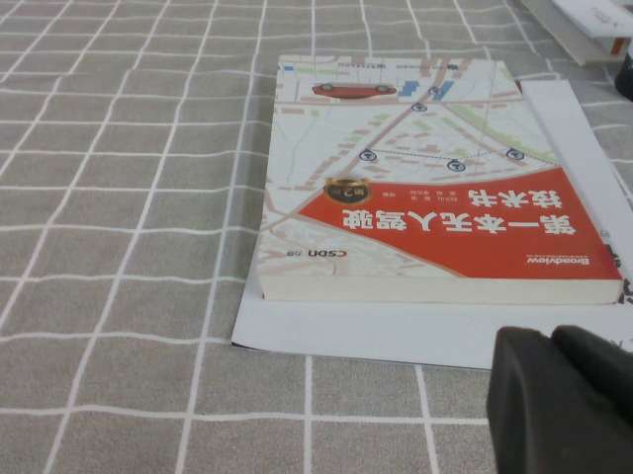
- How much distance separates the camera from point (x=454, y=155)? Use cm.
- Looks like 35.7 cm.
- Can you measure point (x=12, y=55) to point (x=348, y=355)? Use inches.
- Straight line: 17.1 in.
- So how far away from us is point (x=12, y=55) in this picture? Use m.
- About 0.527 m.
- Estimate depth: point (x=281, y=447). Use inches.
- Around 9.4 in.
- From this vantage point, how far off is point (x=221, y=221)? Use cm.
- Point (x=221, y=221) sits about 34.7 cm away.
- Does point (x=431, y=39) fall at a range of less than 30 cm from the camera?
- No
